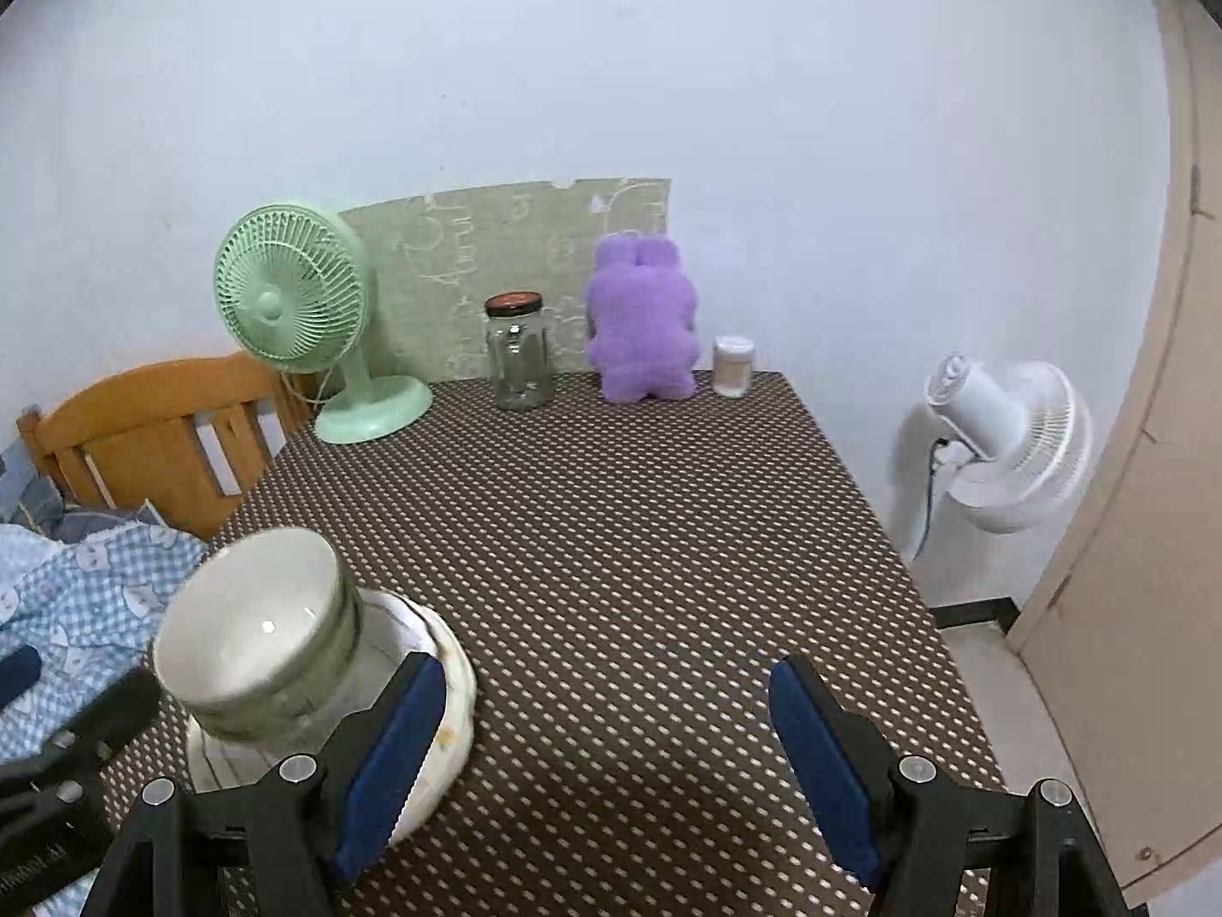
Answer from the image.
Would the left-right distance between the purple plush toy located at x=640, y=298 and the white fan located at x=1019, y=421 start shrinking if the purple plush toy located at x=640, y=298 rolled toward the left of the picture?
=> No
Which way would a fan aimed from the purple plush toy located at x=640, y=298 at the green fan located at x=293, y=271 push the air, left or right as seen by the camera?
=> Left
Which way would you flick the green fan located at x=293, y=271, right or left from the camera's view, to widen its gap to the white fan located at x=1019, y=421?
=> Left
